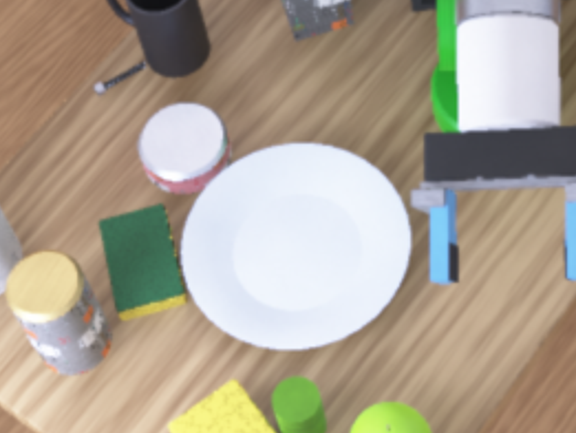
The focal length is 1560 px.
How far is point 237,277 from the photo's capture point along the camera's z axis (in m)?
1.427

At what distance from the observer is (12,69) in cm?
252.0

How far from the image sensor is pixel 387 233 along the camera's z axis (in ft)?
4.660

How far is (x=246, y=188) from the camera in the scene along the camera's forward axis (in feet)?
4.794

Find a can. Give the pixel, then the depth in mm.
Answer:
[184, 146], 1463 mm

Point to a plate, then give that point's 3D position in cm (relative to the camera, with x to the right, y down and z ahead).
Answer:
(296, 246), at (0.8, 2.7, 143.5)
